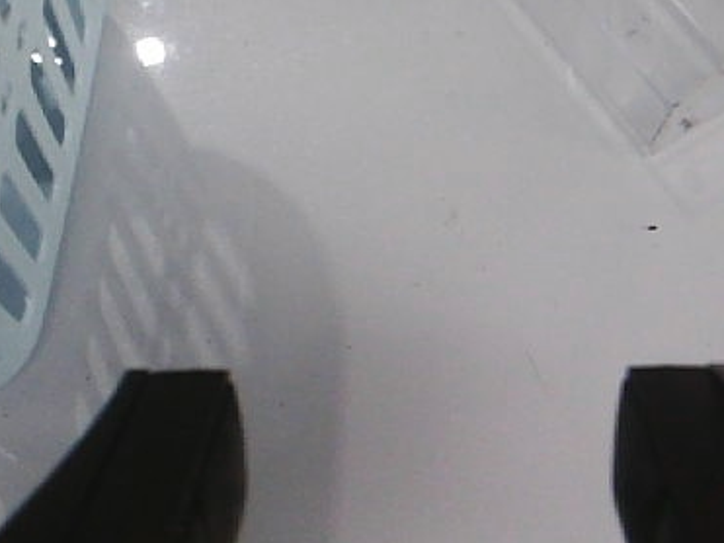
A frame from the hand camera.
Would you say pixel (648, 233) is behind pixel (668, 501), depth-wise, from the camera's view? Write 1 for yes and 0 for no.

1

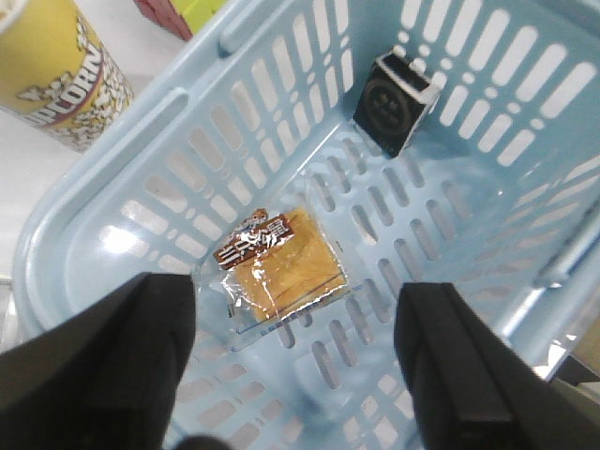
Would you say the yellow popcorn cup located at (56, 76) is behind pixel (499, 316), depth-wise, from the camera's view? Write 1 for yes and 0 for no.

1

